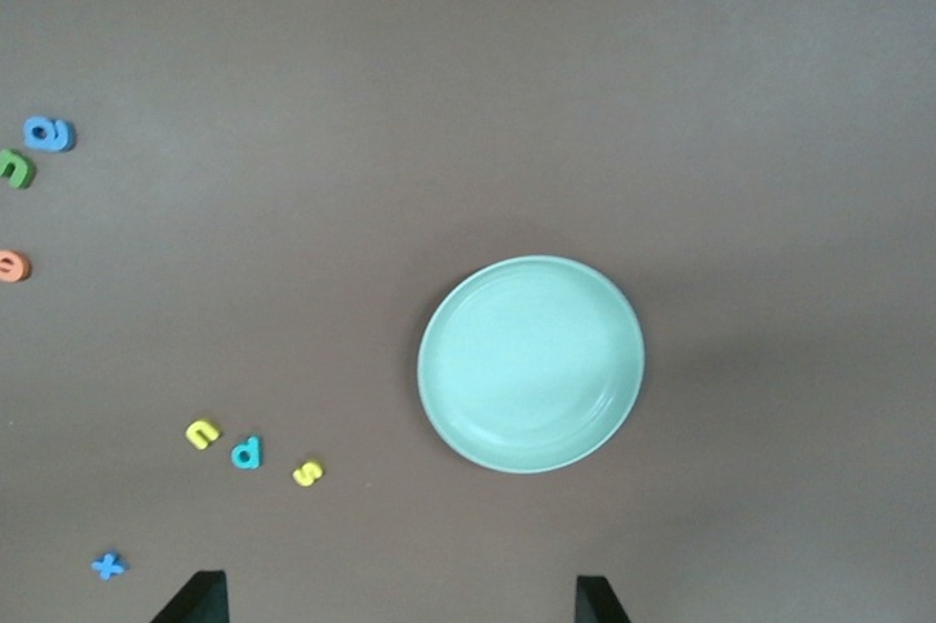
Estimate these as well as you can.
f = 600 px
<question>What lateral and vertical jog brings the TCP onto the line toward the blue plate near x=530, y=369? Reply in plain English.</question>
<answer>I'd say 9.1 centimetres right and 1.7 centimetres up.</answer>
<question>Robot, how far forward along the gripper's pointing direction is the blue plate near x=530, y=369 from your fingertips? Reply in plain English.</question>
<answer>38.6 centimetres more.</answer>
